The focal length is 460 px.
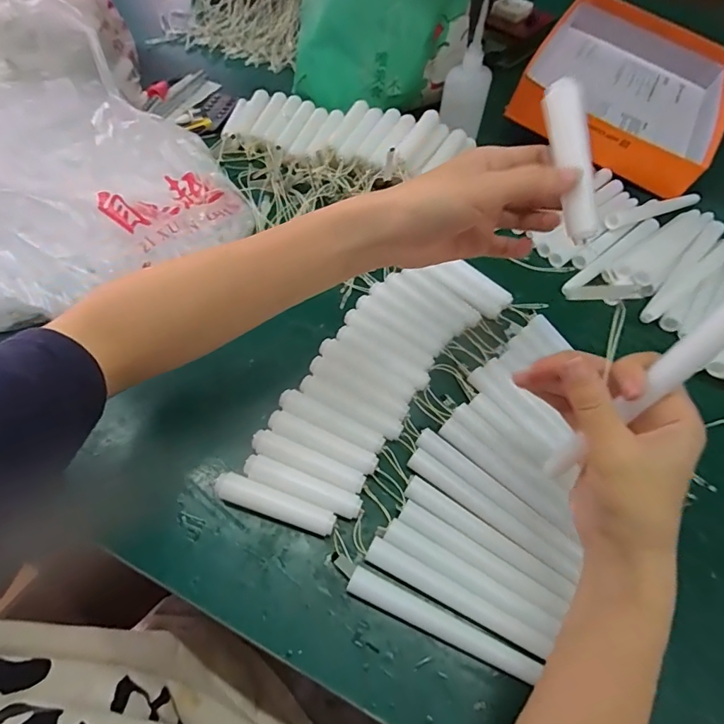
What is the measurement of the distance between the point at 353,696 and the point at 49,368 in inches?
10.40

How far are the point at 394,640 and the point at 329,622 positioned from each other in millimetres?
43

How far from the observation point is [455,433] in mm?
364

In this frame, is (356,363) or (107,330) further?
(356,363)

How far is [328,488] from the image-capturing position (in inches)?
13.15

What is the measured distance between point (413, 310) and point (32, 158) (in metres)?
0.408

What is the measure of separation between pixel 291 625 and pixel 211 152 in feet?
1.634

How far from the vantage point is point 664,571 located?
0.708ft

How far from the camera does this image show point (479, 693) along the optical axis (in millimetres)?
274

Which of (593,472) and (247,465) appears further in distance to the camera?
(247,465)

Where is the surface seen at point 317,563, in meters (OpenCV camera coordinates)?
(-0.031, 0.140, 0.321)

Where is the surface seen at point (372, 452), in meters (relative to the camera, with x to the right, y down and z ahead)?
(0.008, 0.069, 0.352)

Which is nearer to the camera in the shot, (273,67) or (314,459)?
(314,459)

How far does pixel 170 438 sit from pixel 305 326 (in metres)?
0.152

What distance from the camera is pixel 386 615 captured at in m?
0.301

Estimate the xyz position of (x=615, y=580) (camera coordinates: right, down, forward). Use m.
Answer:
(0.126, 0.109, 0.229)

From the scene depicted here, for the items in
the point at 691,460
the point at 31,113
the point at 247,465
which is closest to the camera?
the point at 691,460

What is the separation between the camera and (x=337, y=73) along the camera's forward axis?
1.867 feet

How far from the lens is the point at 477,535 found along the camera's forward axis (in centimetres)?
32.2

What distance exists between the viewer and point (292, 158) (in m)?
0.544

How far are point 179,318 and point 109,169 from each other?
0.237m

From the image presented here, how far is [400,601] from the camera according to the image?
302 millimetres

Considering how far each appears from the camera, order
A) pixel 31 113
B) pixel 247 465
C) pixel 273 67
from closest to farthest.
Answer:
1. pixel 247 465
2. pixel 31 113
3. pixel 273 67
